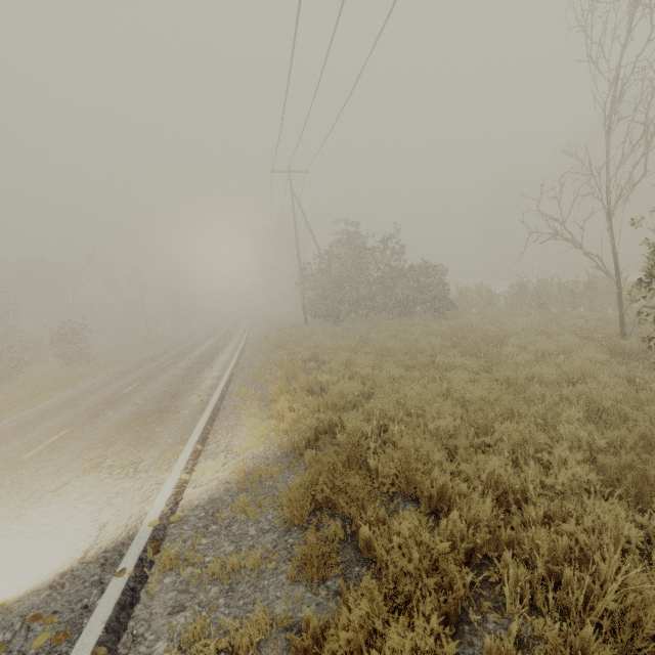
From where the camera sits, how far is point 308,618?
263 centimetres

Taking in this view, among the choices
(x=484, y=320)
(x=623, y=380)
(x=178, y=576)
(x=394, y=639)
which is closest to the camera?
(x=394, y=639)

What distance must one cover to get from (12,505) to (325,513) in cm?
504

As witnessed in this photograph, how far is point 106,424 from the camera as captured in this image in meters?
8.50

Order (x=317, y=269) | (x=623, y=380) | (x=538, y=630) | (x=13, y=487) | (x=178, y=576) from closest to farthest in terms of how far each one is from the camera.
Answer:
(x=538, y=630)
(x=178, y=576)
(x=13, y=487)
(x=623, y=380)
(x=317, y=269)

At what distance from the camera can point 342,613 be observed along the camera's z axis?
2.34 m

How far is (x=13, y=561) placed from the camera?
3.88 m

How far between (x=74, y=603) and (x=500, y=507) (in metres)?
4.69

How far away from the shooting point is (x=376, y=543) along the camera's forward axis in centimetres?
309

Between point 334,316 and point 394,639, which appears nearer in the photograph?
point 394,639

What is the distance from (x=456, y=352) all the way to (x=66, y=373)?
830 inches

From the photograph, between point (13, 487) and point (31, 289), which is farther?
point (31, 289)

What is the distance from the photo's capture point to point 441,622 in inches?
98.3

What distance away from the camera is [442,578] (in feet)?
9.68

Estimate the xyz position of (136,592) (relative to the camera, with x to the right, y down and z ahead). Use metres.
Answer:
(-1.95, 2.70, 3.34)

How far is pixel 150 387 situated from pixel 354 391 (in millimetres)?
8571

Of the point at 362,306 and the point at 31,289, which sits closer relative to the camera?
the point at 362,306

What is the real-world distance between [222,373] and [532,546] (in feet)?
38.3

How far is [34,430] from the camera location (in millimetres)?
9055

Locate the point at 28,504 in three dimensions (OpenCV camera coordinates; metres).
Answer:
(-4.66, 2.75, 5.10)
